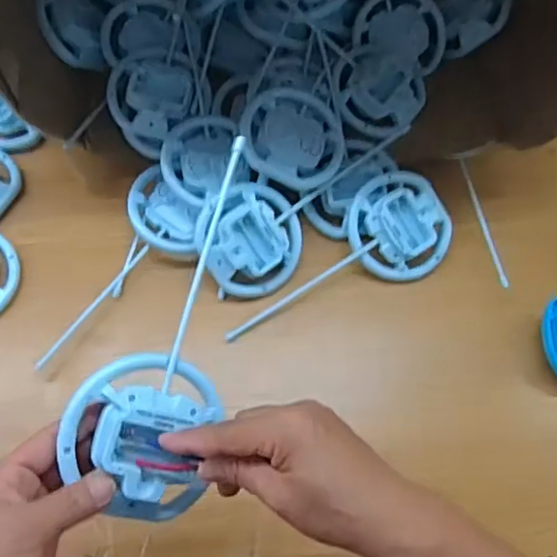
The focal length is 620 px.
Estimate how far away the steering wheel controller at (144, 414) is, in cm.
39.5
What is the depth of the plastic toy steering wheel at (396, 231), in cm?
61.8
